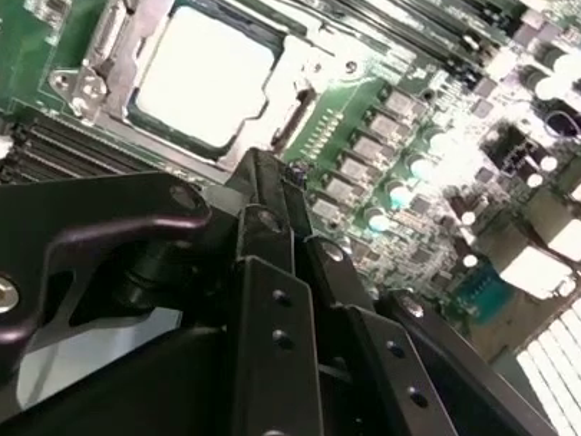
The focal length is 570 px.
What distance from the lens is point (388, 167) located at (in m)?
0.236

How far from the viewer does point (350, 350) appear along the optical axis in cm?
9.8

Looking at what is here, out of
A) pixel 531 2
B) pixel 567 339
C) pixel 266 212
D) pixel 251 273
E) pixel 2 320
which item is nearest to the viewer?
pixel 2 320

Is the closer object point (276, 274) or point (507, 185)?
point (276, 274)

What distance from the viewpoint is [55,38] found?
200mm

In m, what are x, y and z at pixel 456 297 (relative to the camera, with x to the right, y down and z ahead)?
(0.077, 0.037, 0.274)

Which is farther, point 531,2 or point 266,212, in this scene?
point 531,2

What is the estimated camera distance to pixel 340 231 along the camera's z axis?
251 mm

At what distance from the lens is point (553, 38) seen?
0.214 metres

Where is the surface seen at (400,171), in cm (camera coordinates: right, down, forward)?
(4.4, -1.9, 23.8)

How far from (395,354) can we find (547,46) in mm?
163

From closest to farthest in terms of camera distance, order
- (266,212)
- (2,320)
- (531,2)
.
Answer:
(2,320) → (266,212) → (531,2)

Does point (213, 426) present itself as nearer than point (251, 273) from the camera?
Yes

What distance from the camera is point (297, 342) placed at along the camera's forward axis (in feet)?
0.279

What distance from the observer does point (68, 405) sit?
6.4 centimetres

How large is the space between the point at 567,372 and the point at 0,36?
244 millimetres

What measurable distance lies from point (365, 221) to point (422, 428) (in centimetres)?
17.2

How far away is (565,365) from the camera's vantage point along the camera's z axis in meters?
0.223

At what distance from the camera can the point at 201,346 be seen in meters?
0.084

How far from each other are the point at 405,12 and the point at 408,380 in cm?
15.2

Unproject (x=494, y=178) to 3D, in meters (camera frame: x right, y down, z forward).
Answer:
(0.083, -0.016, 0.243)

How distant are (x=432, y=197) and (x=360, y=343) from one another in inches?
6.31
